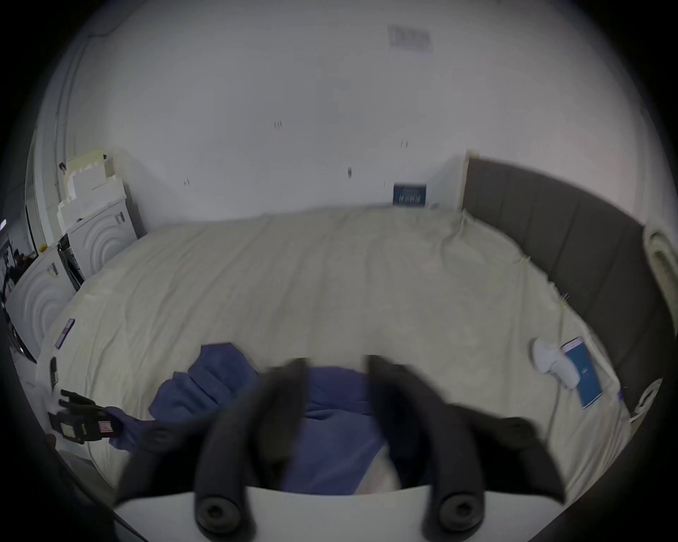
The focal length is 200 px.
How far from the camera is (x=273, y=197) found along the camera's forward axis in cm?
98.5

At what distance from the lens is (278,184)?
0.947 m

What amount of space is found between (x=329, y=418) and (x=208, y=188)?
49.32 inches

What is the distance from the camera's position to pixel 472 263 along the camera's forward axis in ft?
1.500

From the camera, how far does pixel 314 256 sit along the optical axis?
54.0cm

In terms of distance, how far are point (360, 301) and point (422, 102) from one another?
987 millimetres

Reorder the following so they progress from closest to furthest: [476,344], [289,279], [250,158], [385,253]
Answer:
1. [476,344]
2. [289,279]
3. [385,253]
4. [250,158]

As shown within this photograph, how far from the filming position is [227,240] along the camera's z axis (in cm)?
68.7

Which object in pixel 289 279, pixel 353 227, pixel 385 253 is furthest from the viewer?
pixel 353 227

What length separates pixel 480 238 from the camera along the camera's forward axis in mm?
561

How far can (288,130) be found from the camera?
2.608 ft

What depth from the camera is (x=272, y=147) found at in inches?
33.13

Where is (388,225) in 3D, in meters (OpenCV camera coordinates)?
(0.174, -0.165, 0.692)

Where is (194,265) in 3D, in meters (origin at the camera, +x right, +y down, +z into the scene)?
(-0.467, -0.018, 0.538)

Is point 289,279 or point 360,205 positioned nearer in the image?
point 289,279

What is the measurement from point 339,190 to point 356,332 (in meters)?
0.818

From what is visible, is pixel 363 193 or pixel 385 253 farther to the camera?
pixel 363 193

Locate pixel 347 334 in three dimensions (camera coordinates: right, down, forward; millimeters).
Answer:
(13, 106, 325)

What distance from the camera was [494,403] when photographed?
0.188 meters

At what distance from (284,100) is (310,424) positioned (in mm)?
1153

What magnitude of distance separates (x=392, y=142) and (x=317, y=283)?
807 millimetres

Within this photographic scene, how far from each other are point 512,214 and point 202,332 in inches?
36.48

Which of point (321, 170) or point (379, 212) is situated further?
point (321, 170)
